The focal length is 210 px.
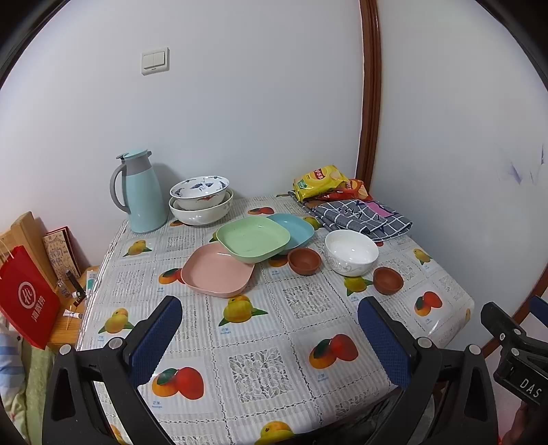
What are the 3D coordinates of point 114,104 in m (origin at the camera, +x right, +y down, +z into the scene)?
(-0.493, -0.426, 0.426)

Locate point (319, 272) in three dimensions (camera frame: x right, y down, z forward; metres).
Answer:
(0.105, 0.074, 0.444)

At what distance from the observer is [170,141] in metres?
0.57

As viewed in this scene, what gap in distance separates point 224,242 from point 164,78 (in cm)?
54.9

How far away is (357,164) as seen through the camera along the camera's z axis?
2.772 feet

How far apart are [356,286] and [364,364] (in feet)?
0.58

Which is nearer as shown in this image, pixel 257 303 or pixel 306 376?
pixel 306 376

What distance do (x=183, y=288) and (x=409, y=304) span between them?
1.544 feet

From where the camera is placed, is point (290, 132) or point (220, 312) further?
point (290, 132)

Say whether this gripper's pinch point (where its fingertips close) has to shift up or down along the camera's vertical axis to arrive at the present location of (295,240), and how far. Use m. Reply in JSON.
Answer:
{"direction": "up", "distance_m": 0.028}

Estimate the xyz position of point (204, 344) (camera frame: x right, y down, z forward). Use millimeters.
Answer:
(-104, 169, 295)

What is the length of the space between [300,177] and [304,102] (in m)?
0.28

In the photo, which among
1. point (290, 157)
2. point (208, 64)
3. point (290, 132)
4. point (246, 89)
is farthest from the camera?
point (290, 157)

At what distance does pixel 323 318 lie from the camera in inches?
13.46

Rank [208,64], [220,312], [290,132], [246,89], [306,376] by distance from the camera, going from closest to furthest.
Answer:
1. [306,376]
2. [220,312]
3. [208,64]
4. [246,89]
5. [290,132]

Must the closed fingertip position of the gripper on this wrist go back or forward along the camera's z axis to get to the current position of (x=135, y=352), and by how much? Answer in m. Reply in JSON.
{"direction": "back", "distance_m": 0.069}

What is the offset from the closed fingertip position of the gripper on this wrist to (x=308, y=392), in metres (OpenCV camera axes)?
(0.053, 0.182, 0.104)

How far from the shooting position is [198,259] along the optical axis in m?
0.45

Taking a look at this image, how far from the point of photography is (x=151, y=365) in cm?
6.9

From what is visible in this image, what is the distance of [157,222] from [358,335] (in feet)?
1.95

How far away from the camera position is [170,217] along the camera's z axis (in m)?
0.63

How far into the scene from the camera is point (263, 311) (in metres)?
0.36

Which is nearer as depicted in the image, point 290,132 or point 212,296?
point 212,296

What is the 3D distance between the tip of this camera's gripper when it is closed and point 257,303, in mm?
259

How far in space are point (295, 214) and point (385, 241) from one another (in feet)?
0.94

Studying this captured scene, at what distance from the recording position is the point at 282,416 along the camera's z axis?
0.673 feet

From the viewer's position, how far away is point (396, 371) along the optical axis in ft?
0.21
